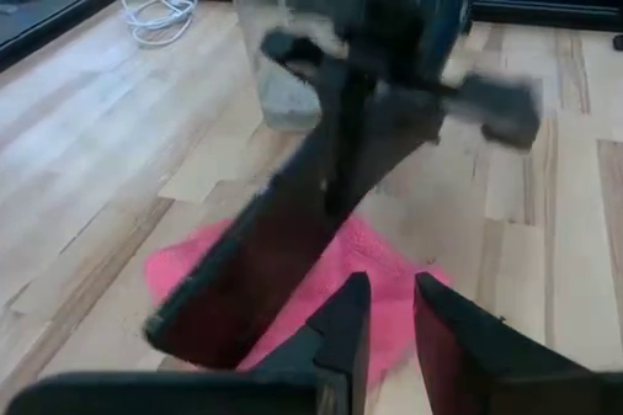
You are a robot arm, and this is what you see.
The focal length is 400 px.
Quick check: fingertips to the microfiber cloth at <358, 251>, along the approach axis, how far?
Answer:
16.6 centimetres ahead.
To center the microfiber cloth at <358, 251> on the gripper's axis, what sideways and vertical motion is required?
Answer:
It's 1.0 centimetres to the left and 6.0 centimetres down.
